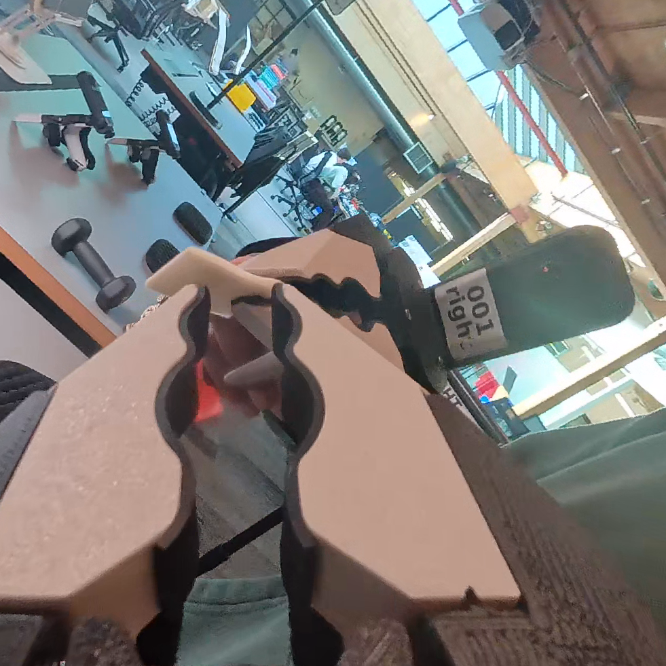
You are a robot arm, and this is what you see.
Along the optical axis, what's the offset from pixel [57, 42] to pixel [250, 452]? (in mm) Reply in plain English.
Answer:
1198 mm behind.
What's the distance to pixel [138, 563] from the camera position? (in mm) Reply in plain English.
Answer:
It's roughly 64 mm from the lens.
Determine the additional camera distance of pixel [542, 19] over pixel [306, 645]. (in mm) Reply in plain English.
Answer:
4875 mm behind.
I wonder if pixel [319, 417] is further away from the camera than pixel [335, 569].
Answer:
yes
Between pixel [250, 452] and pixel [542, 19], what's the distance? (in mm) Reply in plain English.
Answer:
Estimated: 4573 mm.
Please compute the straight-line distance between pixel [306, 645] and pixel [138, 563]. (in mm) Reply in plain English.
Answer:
Around 194 mm, point to point.
